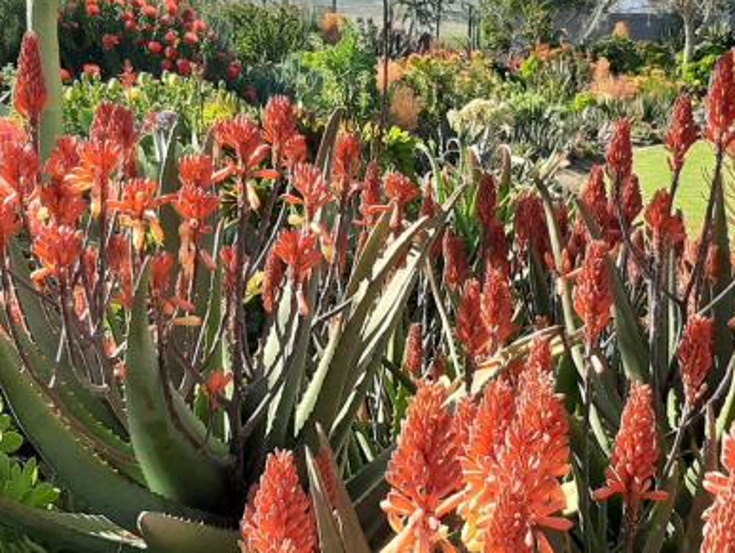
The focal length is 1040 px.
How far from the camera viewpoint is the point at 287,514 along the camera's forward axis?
75 centimetres

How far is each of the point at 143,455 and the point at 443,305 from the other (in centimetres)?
104

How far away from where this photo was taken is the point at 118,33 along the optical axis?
12.3 m

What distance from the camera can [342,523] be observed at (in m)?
1.30

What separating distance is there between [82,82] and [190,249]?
6.93 metres

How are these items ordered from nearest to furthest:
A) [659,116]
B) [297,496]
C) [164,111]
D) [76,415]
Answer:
[297,496] < [76,415] < [164,111] < [659,116]

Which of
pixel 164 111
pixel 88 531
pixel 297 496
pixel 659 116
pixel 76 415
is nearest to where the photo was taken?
pixel 297 496

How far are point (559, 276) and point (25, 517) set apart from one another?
1211 millimetres

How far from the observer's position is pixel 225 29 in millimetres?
15614

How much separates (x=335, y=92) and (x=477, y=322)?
10.4 metres

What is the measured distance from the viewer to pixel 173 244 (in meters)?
2.64

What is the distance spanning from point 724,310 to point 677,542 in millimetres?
844

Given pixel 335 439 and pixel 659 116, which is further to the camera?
pixel 659 116

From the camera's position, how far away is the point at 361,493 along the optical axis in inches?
76.7

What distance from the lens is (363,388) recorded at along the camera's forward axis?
209 cm

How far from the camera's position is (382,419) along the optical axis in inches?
95.6

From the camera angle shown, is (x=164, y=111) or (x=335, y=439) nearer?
(x=335, y=439)

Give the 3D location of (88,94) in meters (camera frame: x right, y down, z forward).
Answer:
(-2.16, -1.41, 8.01)

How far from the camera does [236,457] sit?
202 centimetres

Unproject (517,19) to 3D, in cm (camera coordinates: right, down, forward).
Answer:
(463, -792, 3201)

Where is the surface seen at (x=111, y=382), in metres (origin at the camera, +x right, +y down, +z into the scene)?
(-0.50, 0.21, 2.04)

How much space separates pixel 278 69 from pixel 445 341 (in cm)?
1110

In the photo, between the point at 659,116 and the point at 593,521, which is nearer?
the point at 593,521
